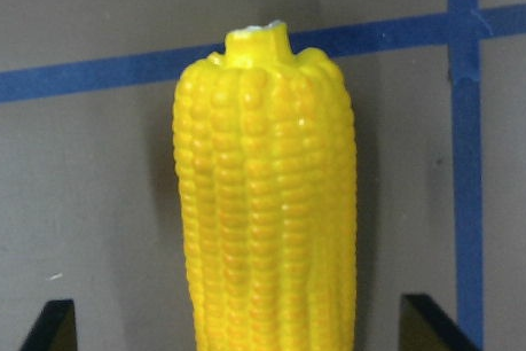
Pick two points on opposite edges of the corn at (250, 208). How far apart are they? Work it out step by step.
Physical span ≈ 4.9 cm
Endpoints: (182, 211), (356, 204)
Apparent span = √((356 - 182)² + (211 - 204)²) = 174 px
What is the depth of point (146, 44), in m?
0.170
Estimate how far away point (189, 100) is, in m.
0.143
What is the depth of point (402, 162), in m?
0.182
